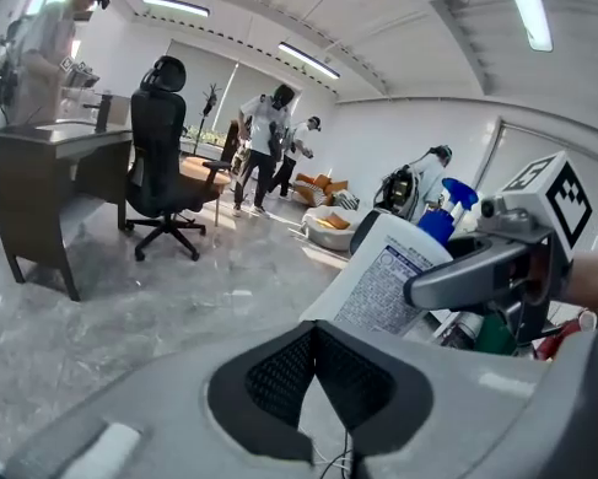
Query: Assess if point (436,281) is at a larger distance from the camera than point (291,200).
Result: nope
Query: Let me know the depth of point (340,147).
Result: ~3.98 m
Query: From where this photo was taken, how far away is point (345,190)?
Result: ~3.33 m
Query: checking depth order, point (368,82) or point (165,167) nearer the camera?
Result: point (165,167)
